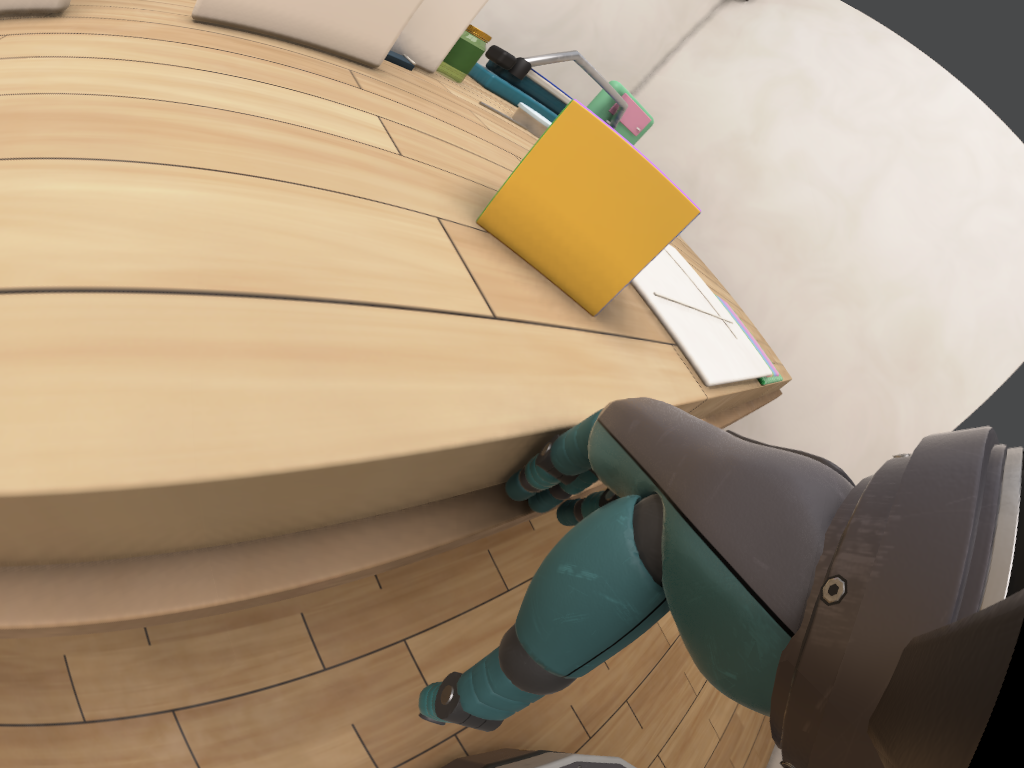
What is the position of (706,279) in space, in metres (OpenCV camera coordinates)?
(0.537, -0.289, 1.016)

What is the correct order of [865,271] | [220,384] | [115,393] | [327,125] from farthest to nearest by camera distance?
[865,271] > [327,125] > [220,384] > [115,393]

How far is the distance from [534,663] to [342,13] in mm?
579

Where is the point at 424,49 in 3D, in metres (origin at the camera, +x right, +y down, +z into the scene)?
(-0.156, -0.598, 0.546)

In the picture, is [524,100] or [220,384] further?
[524,100]

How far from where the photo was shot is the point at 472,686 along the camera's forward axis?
0.091 m

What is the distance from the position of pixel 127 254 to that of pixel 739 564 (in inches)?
6.72

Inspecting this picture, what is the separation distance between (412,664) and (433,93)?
3.351 feet

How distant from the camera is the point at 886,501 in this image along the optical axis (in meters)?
0.036

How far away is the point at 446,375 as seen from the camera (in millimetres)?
143

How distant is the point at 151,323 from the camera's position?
80 millimetres

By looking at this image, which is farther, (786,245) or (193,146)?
(786,245)

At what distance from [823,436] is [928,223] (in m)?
1.094

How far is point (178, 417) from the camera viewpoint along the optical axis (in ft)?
0.243

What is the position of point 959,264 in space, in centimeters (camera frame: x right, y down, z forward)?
(187.6, -50.1, 90.6)

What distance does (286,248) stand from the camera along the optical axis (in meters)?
0.130

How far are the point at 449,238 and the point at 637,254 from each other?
0.113 m

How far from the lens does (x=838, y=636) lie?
3.0 centimetres

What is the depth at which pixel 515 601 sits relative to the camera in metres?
0.933

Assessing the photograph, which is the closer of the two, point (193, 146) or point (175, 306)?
point (175, 306)

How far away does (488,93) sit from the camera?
89.3 centimetres

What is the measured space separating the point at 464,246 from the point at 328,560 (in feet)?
0.555

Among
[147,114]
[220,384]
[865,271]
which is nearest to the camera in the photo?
[220,384]
